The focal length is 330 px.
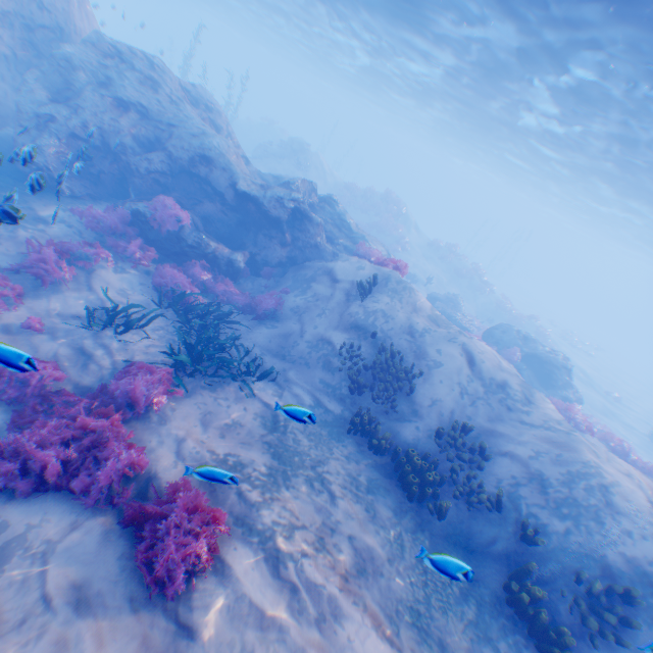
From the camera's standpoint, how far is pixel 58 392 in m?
6.46

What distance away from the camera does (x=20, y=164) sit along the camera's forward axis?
10.7 m

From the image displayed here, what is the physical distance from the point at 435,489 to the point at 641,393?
38686 millimetres

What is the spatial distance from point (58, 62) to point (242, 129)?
3207 cm

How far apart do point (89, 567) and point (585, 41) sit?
1903cm

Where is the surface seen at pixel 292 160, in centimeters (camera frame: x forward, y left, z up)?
(3089, 323, 1569)

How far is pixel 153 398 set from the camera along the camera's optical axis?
711 centimetres

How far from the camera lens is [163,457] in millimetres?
6109

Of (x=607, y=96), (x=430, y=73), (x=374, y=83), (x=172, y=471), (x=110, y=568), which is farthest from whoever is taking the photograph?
(x=374, y=83)

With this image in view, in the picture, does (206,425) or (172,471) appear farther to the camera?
(206,425)

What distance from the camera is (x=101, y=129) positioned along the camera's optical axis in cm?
1181

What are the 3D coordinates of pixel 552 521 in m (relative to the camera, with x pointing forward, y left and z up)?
(6.89, -4.77, -4.13)

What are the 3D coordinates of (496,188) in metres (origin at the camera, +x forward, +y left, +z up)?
(66.75, -34.73, 28.26)

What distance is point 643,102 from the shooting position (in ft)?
41.9

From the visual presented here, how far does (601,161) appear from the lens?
21172 mm

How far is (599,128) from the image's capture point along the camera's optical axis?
1684cm

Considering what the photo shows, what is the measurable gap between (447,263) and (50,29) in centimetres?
3027

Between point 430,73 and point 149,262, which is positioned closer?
point 149,262

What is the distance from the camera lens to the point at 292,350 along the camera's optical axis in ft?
36.2

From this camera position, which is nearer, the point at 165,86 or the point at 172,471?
the point at 172,471

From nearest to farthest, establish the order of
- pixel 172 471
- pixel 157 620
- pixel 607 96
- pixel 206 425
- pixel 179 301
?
pixel 157 620 → pixel 172 471 → pixel 206 425 → pixel 179 301 → pixel 607 96

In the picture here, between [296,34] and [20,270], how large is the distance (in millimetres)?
38186

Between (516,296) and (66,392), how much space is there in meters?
53.3
